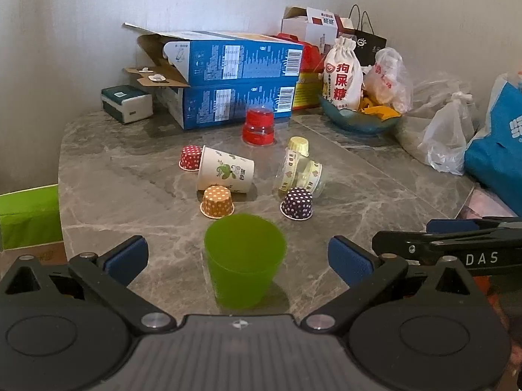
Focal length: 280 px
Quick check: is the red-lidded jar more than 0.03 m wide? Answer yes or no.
Yes.

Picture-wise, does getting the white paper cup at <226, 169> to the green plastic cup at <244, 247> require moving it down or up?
Down.

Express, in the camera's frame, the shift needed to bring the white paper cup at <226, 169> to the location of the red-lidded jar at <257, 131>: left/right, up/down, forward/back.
0.055 m to the right / 0.080 m up / 0.160 m forward.

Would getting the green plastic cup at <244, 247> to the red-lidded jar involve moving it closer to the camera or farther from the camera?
Farther.

